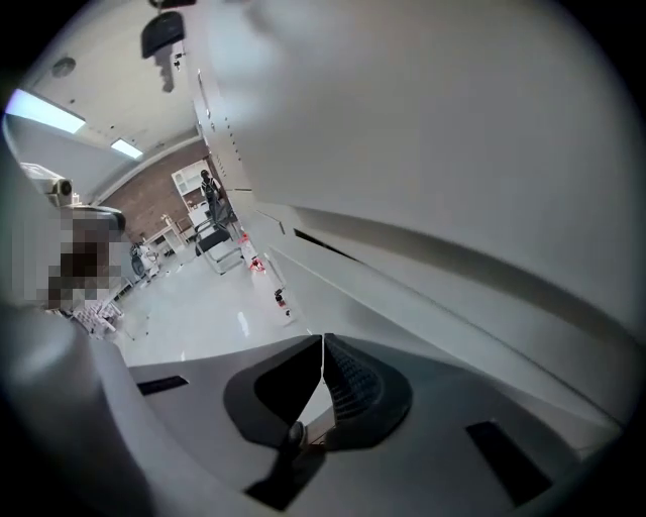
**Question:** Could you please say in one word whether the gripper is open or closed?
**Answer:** Closed

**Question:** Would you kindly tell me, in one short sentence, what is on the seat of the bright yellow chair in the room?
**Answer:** The chair in the room is black, not bright yellow, and its seat looks empty.

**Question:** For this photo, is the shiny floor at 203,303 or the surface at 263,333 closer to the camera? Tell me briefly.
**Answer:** Going with the surface at 263,333.

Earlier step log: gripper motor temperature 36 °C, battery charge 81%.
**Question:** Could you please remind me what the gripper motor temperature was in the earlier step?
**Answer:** It was 36 °C.

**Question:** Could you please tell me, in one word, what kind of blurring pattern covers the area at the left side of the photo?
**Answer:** Pixelated

